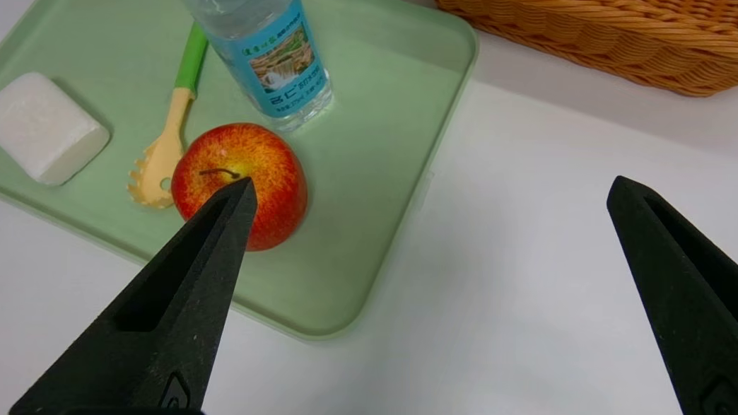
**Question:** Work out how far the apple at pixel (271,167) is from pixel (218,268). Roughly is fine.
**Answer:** 0.18 meters.

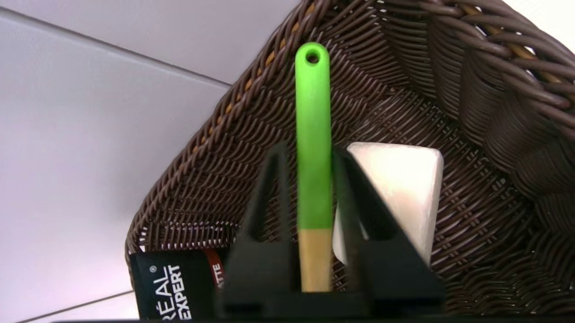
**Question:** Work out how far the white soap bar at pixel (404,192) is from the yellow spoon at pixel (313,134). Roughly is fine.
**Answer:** 0.08 meters.

